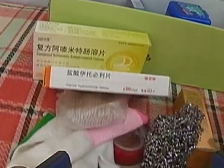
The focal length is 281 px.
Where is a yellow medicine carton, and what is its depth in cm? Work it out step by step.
Pixel: (90, 52)
Opposite edges: (33, 50), (148, 50)
Size in the image = 148 - 33 = 115 px
True size ~ 12.1 cm
Distance = focal length * true size / size in the image = 281 * 12.1 / 115 = 29.6 cm
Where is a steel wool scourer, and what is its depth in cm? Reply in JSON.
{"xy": [171, 144], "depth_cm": 22.6}
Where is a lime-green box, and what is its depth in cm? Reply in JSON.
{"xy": [182, 58], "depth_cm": 32.7}
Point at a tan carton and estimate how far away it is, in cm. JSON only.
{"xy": [206, 140], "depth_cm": 25.8}
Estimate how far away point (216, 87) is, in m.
0.362
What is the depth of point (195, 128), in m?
0.233
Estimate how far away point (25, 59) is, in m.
0.321
